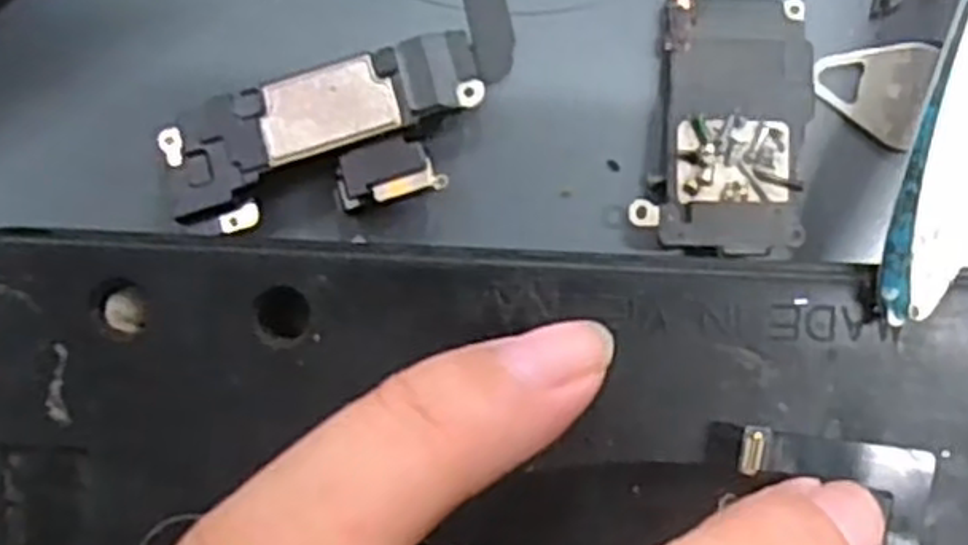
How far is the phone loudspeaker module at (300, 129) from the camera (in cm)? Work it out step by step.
Edges: (168, 192), (485, 96)
True size ≈ 4.4 cm
Size in the image = √((485 − 168)² + (192 − 96)²) = 331 px
Focal length ≈ 960 px
Distance = focal length × true size ÷ size in the image = 960 × 4.4 ÷ 331 = 12.8 cm
